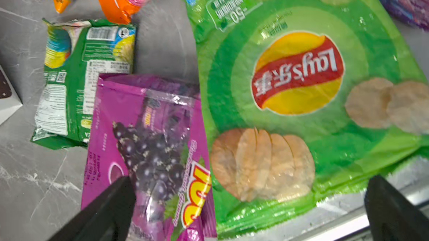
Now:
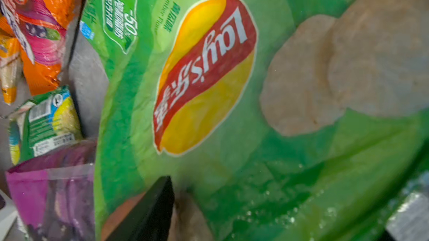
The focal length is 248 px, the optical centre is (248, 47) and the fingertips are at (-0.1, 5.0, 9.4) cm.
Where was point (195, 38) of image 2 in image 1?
[294, 51]
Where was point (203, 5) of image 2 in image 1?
[305, 34]
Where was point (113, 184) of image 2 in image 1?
[220, 117]
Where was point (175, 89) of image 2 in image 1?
[277, 76]
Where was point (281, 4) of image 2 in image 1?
[363, 62]
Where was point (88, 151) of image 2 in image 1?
[180, 87]
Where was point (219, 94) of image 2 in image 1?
[317, 92]
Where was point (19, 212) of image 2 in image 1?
[107, 111]
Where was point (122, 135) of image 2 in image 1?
[224, 88]
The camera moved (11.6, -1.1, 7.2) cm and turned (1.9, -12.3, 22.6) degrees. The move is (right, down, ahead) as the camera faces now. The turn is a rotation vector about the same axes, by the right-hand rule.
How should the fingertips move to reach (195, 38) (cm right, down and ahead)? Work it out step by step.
In image 1: (294, 51)
Lens distortion: small
Corrected for the turn = (294, 51) rotated by (-1.9, 12.3, -22.6) degrees = (350, 30)
Shift in x = 350 − 195 = 155 px
Pixels from centre = 350 − 248 = 102 px
Depth = (focal length × move right − pixels from centre × move ahead) / shift = (248 × 11.6 − 102 × 7.2) / 155 = (2876.8 − 734.4) / 155 = 2142.4 / 155 = 13.8 cm
Right of the camera = (x − centre x) × depth / focal length = (195 − 248) × 13.8 / 248 = -2.9 cm
Down from the camera = (y − centre y) × depth / focal length = (38 − 47) × 13.8 / 248 = -0.5 cm
Offset = (right, down, depth) − fingertips = (-2.9, -0.5, 13.8) − (-0.1, 5.0, 9.4) = (-2.8, -5.5, 4.4) cm
Would closing now pinch that exact spot? no
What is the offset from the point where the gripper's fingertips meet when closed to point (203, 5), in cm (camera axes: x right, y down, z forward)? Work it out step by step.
In image 1: (305, 34)
Lens distortion: small
Corrected for the turn = (305, 34) rotated by (-1.9, 12.3, -22.6) degrees = (354, 8)
Shift in x = 354 − 203 = 151 px
Pixels from centre = 354 − 248 = 106 px
Depth = (focal length × move right − pixels from centre × move ahead) / shift = (248 × 11.6 − 106 × 7.2) / 151 = (2876.8 − 763.2) / 151 = 2113.6 / 151 = 14.0 cm
Right of the camera ≈ -2.6 cm
Down from the camera ≈ -2.2 cm
Offset = (right, down, depth) − fingertips = (-2.6, -2.2, 14.0) − (-0.1, 5.0, 9.4) = (-2.5, -7.2, 4.6) cm
Would closing now pinch that exact spot? no
